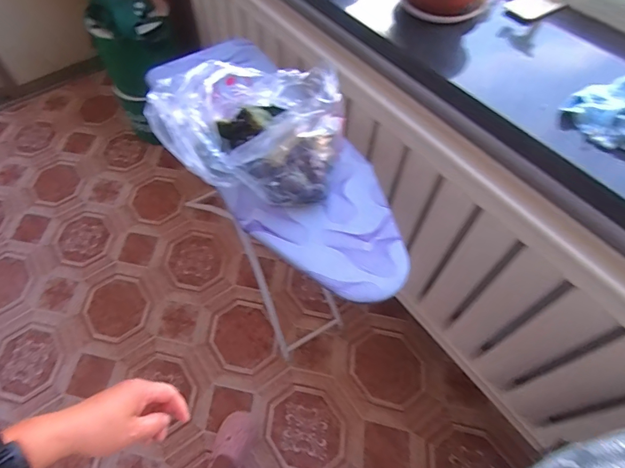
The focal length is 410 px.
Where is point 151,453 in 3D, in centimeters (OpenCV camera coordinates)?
(-46.1, 62.9, 111.9)

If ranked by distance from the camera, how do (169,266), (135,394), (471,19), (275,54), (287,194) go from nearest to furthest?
(135,394), (287,194), (471,19), (275,54), (169,266)

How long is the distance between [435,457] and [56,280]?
135.5 cm

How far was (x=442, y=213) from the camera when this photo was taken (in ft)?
2.980

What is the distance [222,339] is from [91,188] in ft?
2.811

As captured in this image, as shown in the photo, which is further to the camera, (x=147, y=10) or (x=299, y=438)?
(x=147, y=10)

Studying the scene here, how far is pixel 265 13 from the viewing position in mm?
1137

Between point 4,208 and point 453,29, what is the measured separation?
1.672 metres

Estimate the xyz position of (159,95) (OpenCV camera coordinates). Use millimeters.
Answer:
(-274, -247, 700)

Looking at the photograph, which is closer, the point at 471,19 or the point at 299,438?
the point at 471,19

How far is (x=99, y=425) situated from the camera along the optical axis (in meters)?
0.346

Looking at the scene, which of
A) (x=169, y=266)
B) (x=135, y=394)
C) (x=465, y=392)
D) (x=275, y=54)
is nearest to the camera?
(x=135, y=394)

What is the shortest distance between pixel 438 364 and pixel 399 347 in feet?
0.423

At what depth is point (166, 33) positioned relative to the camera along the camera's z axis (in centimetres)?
139.0

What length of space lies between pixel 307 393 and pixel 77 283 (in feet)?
2.927

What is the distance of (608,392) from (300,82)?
803mm

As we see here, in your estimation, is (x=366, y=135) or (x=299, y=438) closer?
(x=366, y=135)

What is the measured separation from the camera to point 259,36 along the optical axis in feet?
3.796

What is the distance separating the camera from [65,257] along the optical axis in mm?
1421

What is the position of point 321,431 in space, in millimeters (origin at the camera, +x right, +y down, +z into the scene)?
(23, 571, 1181)

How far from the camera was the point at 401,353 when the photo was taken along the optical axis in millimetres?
1318

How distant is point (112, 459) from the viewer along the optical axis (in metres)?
1.085

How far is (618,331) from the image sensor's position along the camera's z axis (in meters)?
0.704
